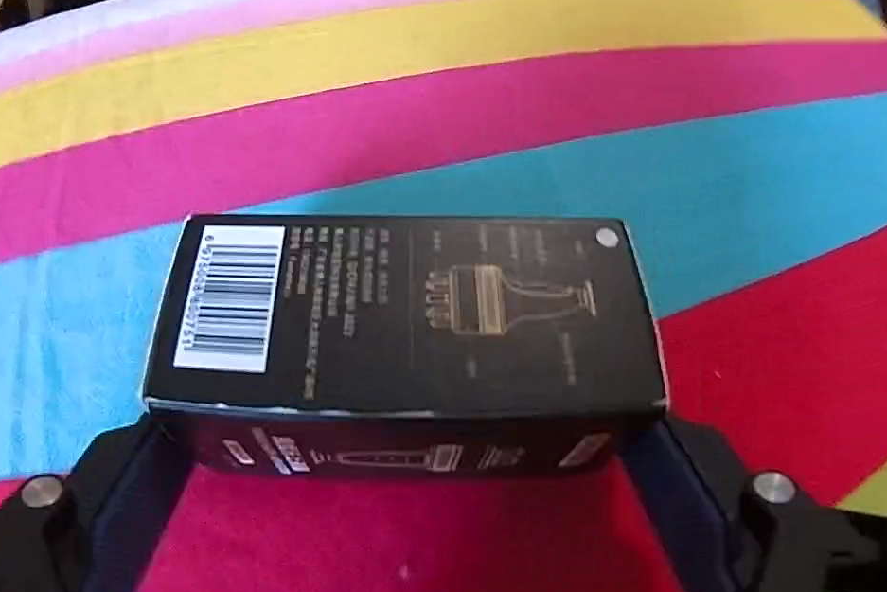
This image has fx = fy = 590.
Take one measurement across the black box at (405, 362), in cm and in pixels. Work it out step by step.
True size ≈ 5.1 cm
Edges: (404, 477), (407, 218)
Apparent size = √((407 − 404)² + (477 − 218)²) = 259 px
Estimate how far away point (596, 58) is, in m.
0.222
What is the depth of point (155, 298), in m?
0.145
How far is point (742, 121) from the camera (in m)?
0.205
